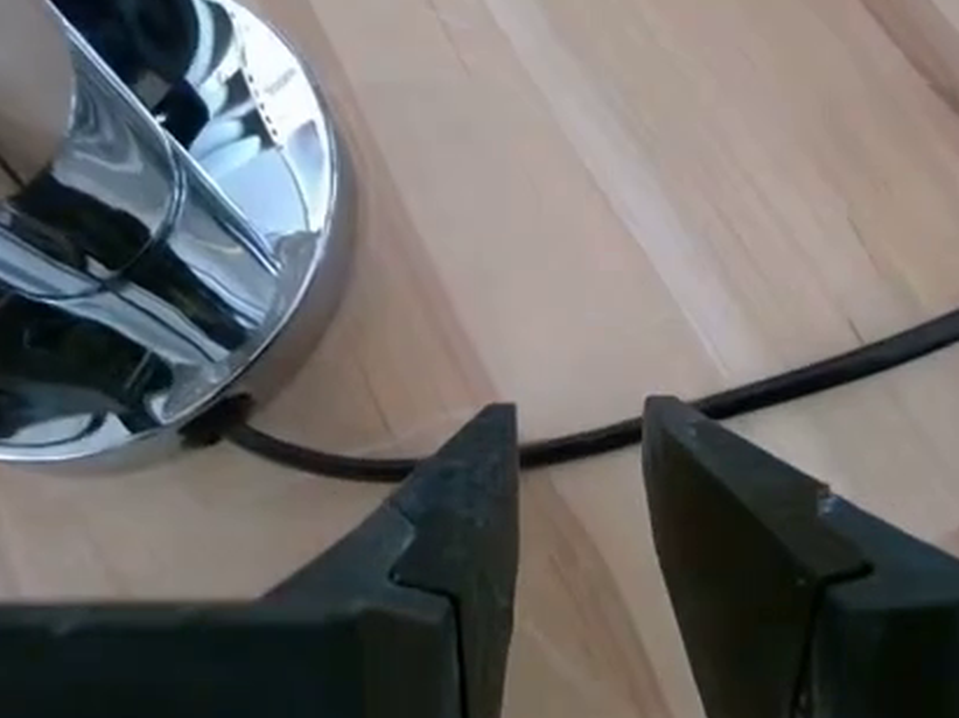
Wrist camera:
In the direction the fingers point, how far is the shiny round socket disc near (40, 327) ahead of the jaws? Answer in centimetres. 2.4 centimetres forward.
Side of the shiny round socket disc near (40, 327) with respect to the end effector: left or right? From what I can see, left.
